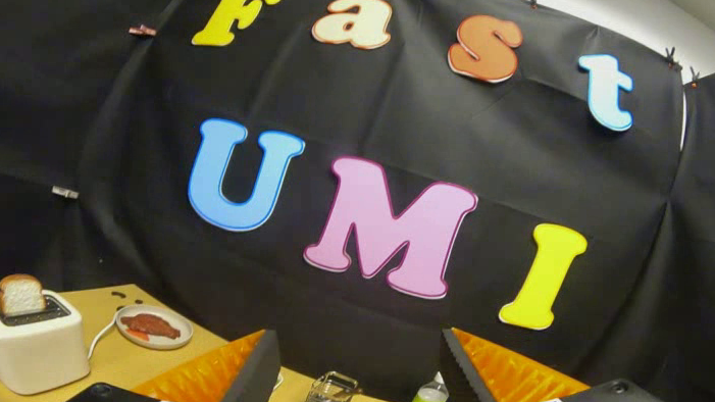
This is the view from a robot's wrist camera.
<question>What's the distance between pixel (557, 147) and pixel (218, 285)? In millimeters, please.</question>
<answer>Somewhere around 942 mm.</answer>
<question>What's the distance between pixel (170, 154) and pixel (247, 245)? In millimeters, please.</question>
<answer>Somewhere around 411 mm.</answer>
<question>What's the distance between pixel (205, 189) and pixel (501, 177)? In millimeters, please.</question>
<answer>Somewhere around 751 mm.</answer>
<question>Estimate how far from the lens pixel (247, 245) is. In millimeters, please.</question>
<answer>804 mm, roughly.</answer>
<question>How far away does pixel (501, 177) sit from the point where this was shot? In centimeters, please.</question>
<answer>Maybe 70.1 cm.</answer>
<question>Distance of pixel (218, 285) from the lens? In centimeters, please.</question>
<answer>81.3 cm or so.</answer>
